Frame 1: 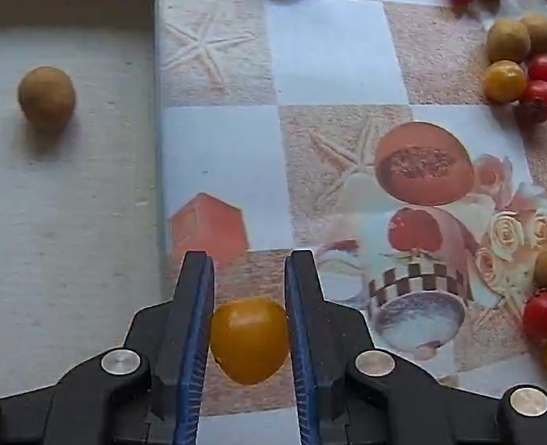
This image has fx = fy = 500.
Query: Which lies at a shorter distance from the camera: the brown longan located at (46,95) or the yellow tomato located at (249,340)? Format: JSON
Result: {"value": "yellow tomato"}
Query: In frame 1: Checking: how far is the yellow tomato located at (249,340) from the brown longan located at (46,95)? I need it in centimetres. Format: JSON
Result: {"value_cm": 12.4}
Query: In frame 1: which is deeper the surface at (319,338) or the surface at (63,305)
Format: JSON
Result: {"value": "surface at (63,305)"}
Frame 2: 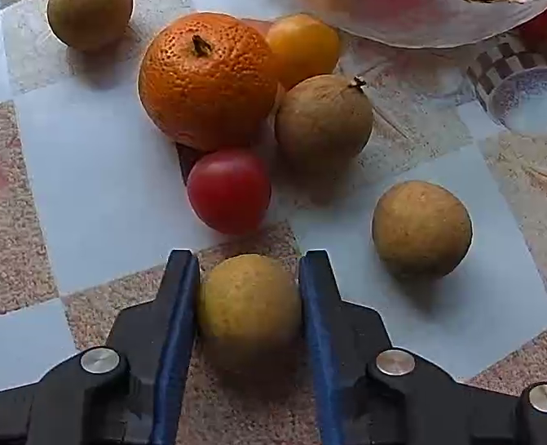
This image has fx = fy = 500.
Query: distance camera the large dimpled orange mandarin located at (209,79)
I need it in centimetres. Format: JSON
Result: {"value_cm": 11.5}
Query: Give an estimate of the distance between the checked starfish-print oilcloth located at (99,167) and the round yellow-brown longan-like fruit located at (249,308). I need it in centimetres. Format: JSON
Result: {"value_cm": 6.2}
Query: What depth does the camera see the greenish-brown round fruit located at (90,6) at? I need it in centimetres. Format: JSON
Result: {"value_cm": 12.7}
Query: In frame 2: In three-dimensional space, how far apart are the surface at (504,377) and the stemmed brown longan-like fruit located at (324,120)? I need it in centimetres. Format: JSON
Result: {"value_cm": 9.1}
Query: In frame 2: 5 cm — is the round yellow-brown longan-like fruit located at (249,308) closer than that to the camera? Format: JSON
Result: {"value": false}
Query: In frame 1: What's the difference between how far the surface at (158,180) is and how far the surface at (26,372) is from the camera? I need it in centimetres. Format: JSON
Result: {"value_cm": 2.8}
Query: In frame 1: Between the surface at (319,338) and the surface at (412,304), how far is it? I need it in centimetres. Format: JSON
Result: {"value_cm": 12.9}
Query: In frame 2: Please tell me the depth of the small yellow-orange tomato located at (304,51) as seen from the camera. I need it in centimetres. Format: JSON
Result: {"value_cm": 13.1}
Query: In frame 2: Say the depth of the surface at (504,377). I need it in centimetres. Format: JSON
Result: {"value_cm": 13.3}
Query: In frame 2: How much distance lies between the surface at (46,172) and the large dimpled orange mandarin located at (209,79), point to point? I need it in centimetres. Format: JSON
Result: {"value_cm": 5.7}
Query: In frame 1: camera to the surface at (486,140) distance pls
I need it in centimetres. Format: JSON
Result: {"value_cm": 23.7}
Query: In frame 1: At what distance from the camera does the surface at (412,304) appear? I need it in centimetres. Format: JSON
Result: {"value_cm": 20.7}
